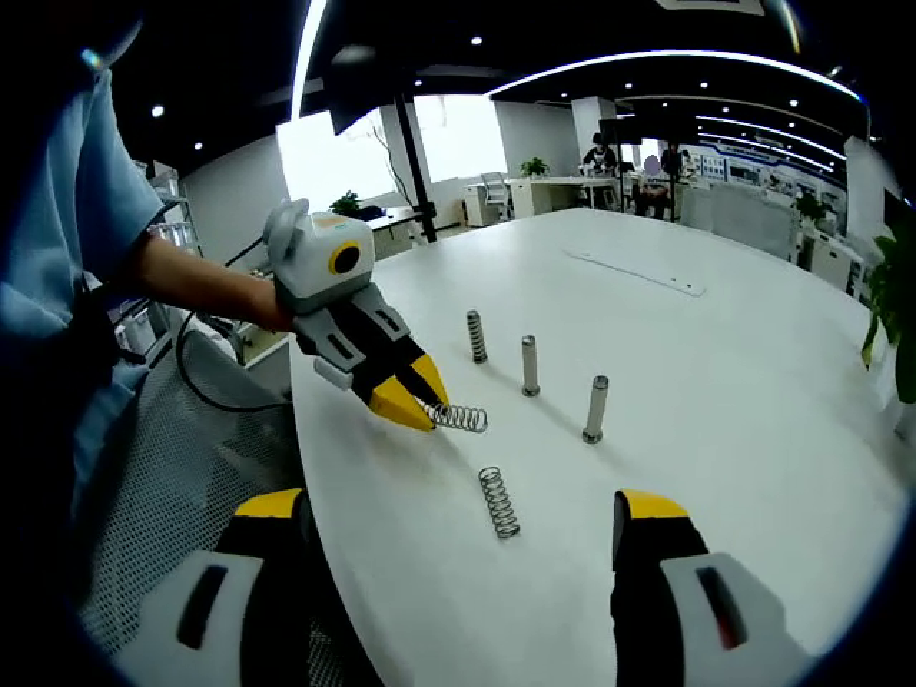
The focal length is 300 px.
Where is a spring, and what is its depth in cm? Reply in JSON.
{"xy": [447, 415], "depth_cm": 20.9}
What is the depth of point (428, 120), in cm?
372.2
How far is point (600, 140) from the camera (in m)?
2.845
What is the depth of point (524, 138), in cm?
445.5
